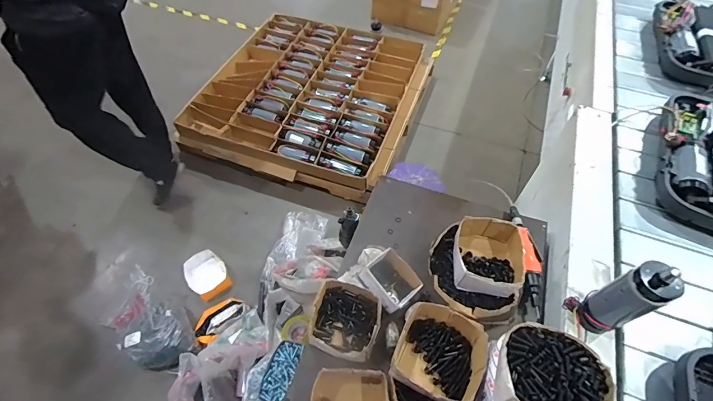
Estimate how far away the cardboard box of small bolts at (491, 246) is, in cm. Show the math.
Opposite edges: (490, 217), (490, 295)
Actual span ≈ 17.5 cm
Apparent span = 295 - 217 = 78 px
Focal length ≈ 370 px
Distance = focal length · actual span / apparent span = 370 · 17.5 / 78 = 83.0 cm
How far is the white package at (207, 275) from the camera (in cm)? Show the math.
Opposite edges: (194, 254), (218, 294)
Actual span ≈ 19.5 cm
Apparent span = √((218 - 194)² + (294 - 254)²) = 47 px
Distance = focal length · actual span / apparent span = 370 · 19.5 / 47 = 153.5 cm
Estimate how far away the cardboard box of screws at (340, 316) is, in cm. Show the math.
Opposite edges: (354, 284), (333, 356)
Actual span ≈ 16.4 cm
Apparent span = √((354 - 333)² + (356 - 284)²) = 75 px
Distance = focal length · actual span / apparent span = 370 · 16.4 / 75 = 80.9 cm
